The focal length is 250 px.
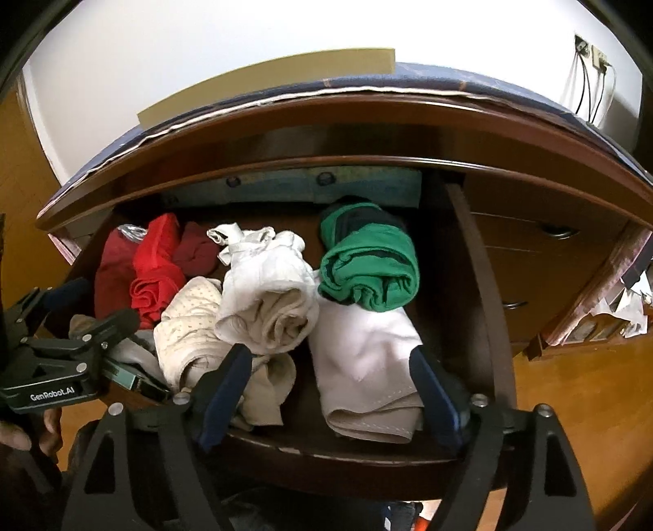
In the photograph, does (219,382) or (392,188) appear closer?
(219,382)

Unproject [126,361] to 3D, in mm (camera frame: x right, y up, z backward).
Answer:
(-118, -49, -106)

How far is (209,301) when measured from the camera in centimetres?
15.7

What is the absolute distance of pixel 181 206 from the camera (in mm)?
286

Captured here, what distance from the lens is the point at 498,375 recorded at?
8.6cm

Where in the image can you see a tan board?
[265, 81]

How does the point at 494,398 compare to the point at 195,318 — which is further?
the point at 195,318

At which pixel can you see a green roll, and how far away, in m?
(367, 261), 0.148 m

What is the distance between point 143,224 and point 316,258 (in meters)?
0.24

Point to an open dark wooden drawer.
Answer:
(338, 457)

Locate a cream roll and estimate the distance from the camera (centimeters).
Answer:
(269, 302), 13.3 centimeters

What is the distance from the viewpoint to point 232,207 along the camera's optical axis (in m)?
0.27

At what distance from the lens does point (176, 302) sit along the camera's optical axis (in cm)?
15.1

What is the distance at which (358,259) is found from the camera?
14.9 centimetres

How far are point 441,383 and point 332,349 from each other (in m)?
0.08

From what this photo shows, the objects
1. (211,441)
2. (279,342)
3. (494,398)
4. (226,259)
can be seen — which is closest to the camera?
(211,441)

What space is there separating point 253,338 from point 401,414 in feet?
0.30

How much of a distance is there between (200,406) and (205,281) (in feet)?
0.42

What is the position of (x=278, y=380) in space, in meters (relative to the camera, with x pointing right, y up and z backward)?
(-0.030, -0.061, -0.141)

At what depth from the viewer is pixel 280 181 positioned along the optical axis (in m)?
0.24

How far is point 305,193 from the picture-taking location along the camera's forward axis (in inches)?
9.75
